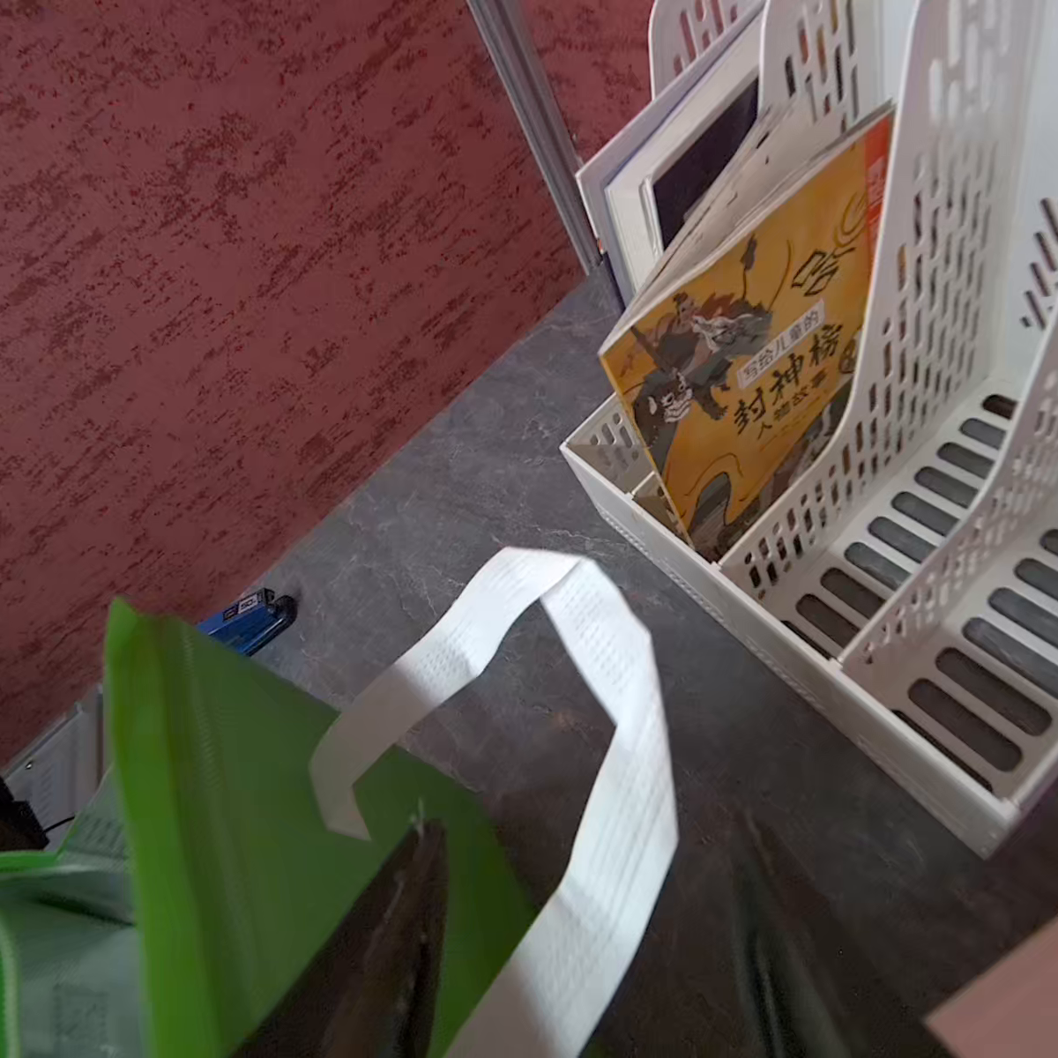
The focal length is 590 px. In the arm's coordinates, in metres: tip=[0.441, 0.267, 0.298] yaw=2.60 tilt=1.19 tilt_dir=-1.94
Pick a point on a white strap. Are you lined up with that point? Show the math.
White strap: pixel (550, 994)
Going straight down, the gripper lands at: (809, 990)
Gap right in the picture ~ -0.033 m
Gap up in the picture ~ -0.013 m
Picture right, in the arm's axes = (cos(yaw), sin(yaw)) = (cos(2.60), sin(2.60)) = (-0.857, 0.516)
Picture up, in the arm's axes = (-sin(yaw), cos(yaw)) = (-0.516, -0.857)
Move = gap right * picture right + gap up * picture up = -0.033 * (-0.857, 0.516) + (-0.013) * (-0.516, -0.857) = (0.035, -0.006) m
Target = tip + move = (0.441, 0.267) + (0.035, -0.006) = (0.476, 0.261) m
Length of the move = sqrt(0.035**2 + (-0.006)**2) = 0.036 m
Lined up (within 0.02 m)? 0.036 >= 0.02, so no
